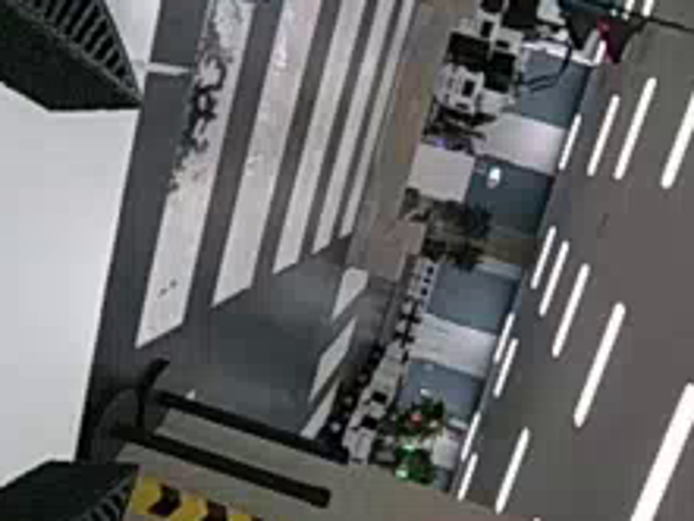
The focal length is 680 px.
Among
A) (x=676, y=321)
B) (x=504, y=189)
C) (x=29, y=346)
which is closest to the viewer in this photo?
(x=29, y=346)

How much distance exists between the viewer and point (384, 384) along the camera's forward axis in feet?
37.315

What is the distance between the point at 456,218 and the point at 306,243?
10.236 metres

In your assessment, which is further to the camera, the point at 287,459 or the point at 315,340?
the point at 315,340

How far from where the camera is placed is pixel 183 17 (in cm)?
226.7

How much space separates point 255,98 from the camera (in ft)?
10.148

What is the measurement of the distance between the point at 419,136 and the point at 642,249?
281.4 centimetres

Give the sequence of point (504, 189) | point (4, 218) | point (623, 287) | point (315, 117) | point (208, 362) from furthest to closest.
point (504, 189), point (623, 287), point (315, 117), point (208, 362), point (4, 218)

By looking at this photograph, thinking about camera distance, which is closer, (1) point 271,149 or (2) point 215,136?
(2) point 215,136

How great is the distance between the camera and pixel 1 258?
0.531 m

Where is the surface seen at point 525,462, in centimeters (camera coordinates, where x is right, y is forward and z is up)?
(221.5, 821.0, -250.8)

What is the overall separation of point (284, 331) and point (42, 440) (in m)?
4.465

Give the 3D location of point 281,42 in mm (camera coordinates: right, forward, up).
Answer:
(-298, 3195, 1004)

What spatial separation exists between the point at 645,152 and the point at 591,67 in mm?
7349

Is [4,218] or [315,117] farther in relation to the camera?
[315,117]

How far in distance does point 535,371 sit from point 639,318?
4.044 m

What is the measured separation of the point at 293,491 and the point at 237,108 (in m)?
1.571

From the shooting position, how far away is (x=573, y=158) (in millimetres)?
13011

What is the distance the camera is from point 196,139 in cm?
262.3

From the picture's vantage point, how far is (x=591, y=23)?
5994 millimetres

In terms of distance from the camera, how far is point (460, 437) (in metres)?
14.498

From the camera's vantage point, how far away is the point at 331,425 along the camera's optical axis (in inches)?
370.96

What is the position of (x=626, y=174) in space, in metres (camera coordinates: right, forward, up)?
(3.325, 7.952, 1.025)
